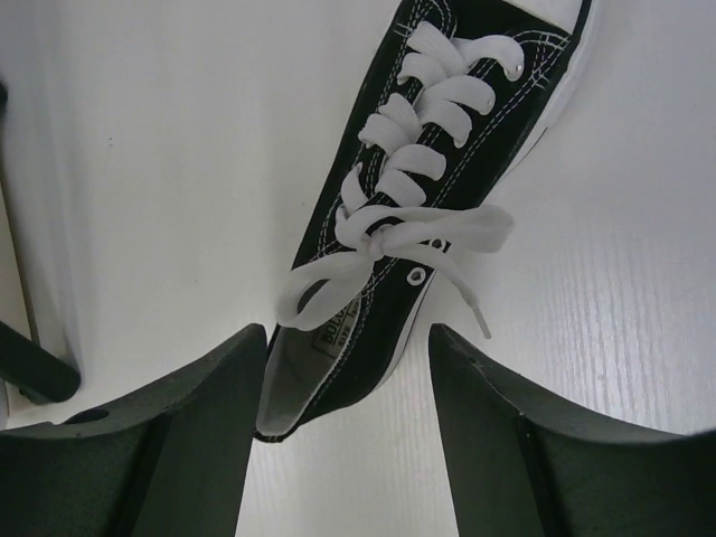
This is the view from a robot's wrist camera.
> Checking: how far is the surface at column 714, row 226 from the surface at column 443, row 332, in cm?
14.9cm.
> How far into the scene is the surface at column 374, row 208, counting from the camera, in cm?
15.1cm.
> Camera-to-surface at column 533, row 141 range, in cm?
20.0cm.
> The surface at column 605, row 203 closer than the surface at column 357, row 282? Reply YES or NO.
NO.
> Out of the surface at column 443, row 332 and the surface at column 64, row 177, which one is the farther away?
The surface at column 64, row 177.
